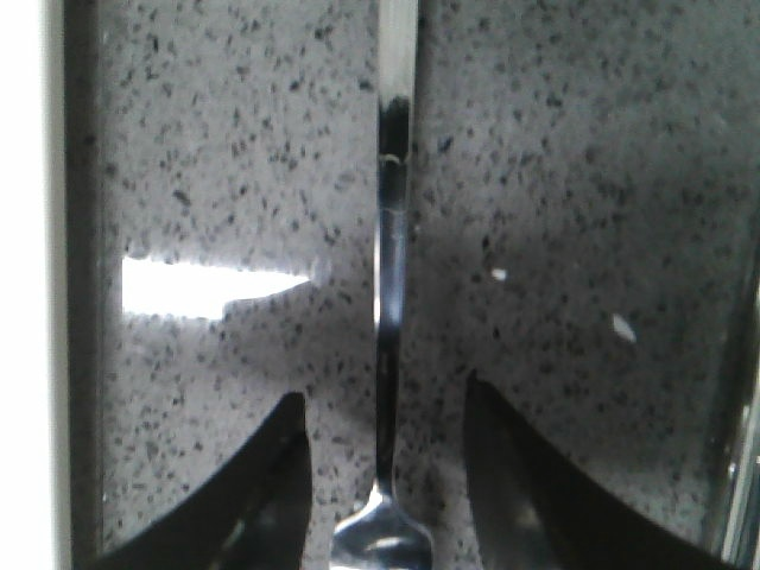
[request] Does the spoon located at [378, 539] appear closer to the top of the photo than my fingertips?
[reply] No.
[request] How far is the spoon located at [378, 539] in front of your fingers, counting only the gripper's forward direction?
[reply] That'd be 1.2 cm.
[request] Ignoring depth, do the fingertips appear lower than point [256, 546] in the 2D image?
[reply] No.
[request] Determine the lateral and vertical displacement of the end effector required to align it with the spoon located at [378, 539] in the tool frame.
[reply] Shift 0.3 cm left and 4.0 cm down.
